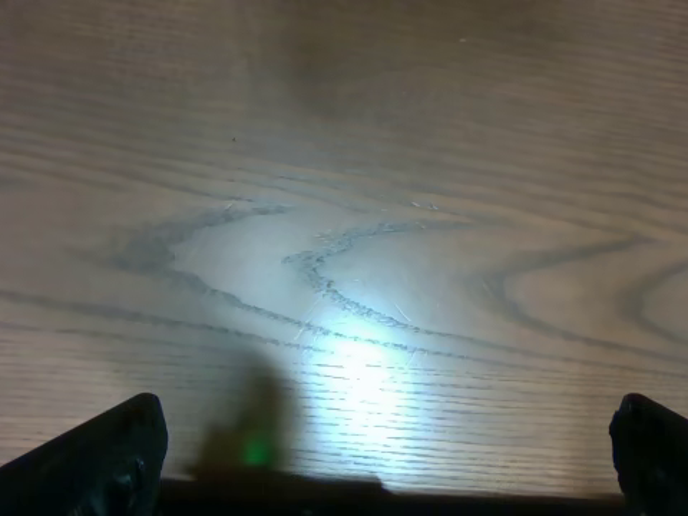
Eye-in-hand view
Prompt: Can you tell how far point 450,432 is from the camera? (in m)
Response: 0.312 m

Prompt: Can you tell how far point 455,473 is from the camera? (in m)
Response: 0.322 m

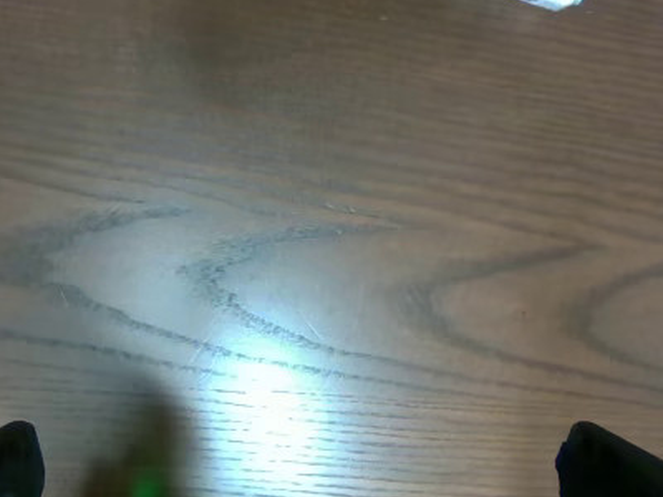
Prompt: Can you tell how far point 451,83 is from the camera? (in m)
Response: 0.266 m

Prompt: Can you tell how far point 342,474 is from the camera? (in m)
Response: 0.310 m

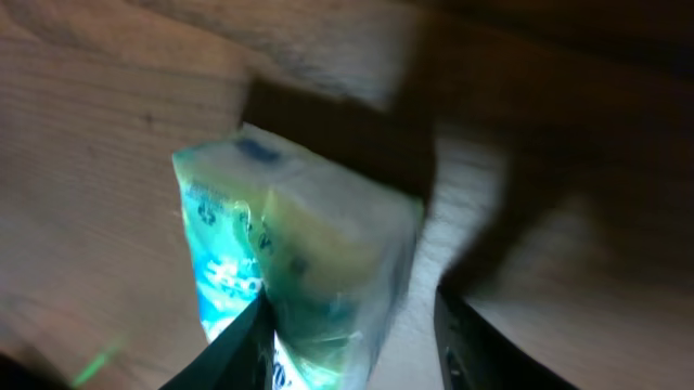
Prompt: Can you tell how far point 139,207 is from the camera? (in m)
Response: 0.130 m

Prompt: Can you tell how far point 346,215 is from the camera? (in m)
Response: 0.076 m

